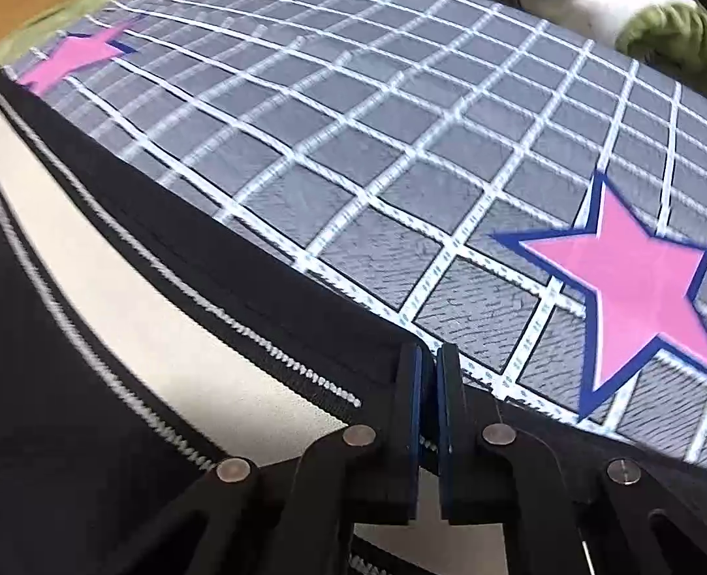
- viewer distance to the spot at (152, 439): 10.9 centimetres
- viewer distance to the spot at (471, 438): 7.7 centimetres
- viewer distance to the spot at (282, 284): 13.5 centimetres
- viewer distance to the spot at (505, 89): 21.6 centimetres
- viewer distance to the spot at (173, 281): 13.7 centimetres
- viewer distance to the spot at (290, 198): 16.6 centimetres
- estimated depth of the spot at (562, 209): 16.4 centimetres
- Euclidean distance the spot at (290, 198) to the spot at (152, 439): 10.8 centimetres
